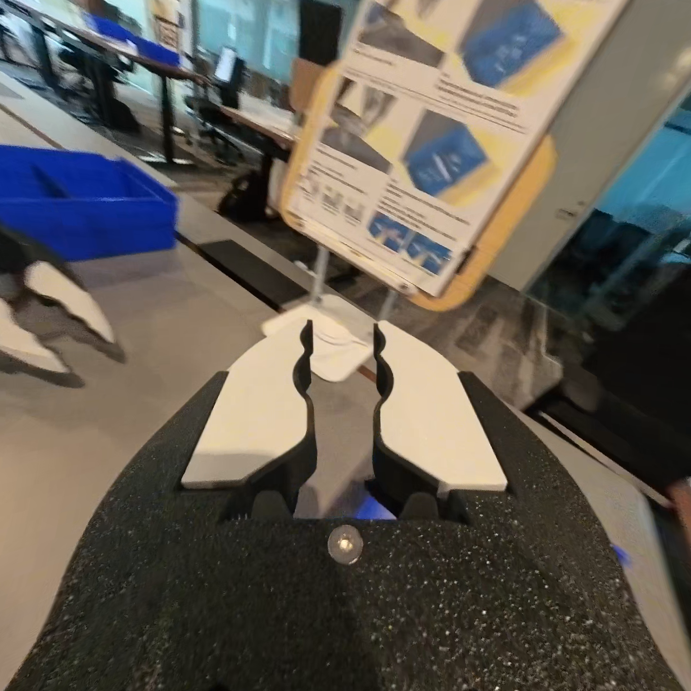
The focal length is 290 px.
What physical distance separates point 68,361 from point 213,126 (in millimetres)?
4734

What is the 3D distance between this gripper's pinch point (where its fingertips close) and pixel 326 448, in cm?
26.6

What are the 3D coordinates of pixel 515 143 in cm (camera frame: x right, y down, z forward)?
(19.5, -23.2, 33.3)

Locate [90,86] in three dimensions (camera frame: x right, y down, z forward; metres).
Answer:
(-3.023, -3.075, 3.442)

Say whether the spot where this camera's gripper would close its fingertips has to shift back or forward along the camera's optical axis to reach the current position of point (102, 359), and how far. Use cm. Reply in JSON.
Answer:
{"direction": "forward", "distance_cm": 21.9}

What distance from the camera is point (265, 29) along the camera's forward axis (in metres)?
3.835

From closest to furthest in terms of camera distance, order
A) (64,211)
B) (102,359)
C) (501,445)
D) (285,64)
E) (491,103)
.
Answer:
(501,445), (491,103), (102,359), (64,211), (285,64)

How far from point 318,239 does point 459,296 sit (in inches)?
8.70

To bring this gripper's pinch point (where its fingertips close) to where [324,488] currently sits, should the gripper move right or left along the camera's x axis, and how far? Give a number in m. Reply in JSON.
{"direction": "left", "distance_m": 0.024}

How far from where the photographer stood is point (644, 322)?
79.1 centimetres

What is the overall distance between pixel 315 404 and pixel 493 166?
0.376 m

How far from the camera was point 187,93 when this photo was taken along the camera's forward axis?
4.666 meters

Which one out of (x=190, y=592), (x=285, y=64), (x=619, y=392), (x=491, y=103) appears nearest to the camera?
(x=190, y=592)

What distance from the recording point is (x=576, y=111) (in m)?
2.612

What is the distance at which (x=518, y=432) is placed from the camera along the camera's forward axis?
0.073 meters

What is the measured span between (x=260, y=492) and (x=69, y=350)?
438 mm

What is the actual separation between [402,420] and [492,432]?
2.2 centimetres

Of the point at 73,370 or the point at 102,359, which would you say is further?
the point at 102,359

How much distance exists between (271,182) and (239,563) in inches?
114.85

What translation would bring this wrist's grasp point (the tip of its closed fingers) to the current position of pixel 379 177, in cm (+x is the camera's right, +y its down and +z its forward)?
(4.7, -22.3, 26.0)

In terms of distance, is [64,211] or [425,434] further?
[64,211]

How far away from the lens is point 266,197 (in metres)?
2.498

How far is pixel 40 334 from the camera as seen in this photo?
1.186 feet

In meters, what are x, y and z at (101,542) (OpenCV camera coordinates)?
(-0.044, 0.035, 0.052)

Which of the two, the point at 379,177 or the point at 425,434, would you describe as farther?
the point at 379,177

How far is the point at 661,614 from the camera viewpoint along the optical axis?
34.1cm

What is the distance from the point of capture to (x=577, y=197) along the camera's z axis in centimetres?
285.3
